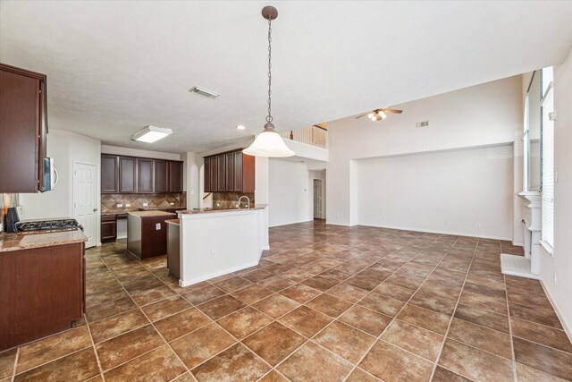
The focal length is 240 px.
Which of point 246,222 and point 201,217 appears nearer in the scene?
point 201,217

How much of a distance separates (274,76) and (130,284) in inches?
137

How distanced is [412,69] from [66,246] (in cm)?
396

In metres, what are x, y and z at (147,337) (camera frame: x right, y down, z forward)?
(-1.25, 1.33, 2.16)

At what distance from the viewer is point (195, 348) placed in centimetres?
201

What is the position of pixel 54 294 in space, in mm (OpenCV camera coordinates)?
(-2153, 966, 2215)

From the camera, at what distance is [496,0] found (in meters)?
1.67

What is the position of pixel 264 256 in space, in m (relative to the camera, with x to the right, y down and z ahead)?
(-0.43, 1.33, 4.85)

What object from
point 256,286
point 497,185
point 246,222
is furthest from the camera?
point 497,185

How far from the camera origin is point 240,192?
6.02 metres

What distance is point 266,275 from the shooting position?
3.71 meters

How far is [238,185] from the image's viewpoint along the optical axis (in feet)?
18.8

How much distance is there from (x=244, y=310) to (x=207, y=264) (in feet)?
4.06

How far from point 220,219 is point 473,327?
3314 mm

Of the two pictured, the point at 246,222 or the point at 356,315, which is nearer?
the point at 356,315

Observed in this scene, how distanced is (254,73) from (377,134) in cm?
630

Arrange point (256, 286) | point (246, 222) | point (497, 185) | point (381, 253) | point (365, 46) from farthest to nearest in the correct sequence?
point (497, 185)
point (381, 253)
point (246, 222)
point (256, 286)
point (365, 46)

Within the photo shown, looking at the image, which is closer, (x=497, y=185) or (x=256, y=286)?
(x=256, y=286)

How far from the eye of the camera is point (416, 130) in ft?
23.5

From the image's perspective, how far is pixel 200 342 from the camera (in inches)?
82.4

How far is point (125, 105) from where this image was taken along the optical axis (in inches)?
142

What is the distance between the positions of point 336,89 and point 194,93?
1.91 metres

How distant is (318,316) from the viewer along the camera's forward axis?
8.26ft
